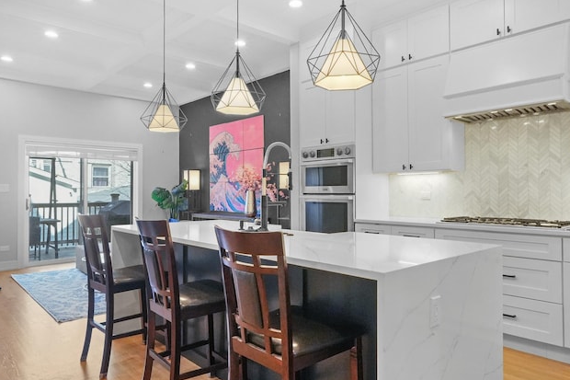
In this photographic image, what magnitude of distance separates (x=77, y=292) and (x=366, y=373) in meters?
4.23

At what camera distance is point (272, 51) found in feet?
17.2

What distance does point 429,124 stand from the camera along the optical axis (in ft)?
12.7

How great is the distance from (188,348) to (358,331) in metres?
1.21

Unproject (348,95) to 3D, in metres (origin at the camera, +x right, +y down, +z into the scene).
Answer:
(0.66, -0.98, 4.23)

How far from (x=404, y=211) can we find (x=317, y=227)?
957mm

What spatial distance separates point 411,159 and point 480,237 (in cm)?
107

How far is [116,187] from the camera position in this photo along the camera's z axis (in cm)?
748

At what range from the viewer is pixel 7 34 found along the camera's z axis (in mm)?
4755

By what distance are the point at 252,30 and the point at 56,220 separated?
15.7ft

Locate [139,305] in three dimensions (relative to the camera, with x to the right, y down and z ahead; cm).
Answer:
(-121, 95, 339)

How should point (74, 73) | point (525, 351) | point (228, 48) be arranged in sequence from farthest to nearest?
point (74, 73) → point (228, 48) → point (525, 351)

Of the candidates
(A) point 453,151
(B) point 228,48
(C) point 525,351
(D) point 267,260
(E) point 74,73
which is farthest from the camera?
(E) point 74,73

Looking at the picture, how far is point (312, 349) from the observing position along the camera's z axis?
1.53 metres

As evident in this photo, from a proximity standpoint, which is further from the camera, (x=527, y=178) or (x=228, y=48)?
(x=228, y=48)

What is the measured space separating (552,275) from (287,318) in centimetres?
239

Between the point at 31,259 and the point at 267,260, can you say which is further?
the point at 31,259

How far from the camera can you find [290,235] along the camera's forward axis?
2.59 m

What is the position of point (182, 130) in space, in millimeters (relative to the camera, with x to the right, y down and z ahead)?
(-2037, -1188, 8131)

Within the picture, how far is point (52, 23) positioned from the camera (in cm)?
431

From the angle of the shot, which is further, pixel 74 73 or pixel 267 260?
pixel 74 73

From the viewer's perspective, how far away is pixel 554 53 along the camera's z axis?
10.1 feet

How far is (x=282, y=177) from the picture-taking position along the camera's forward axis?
5643mm
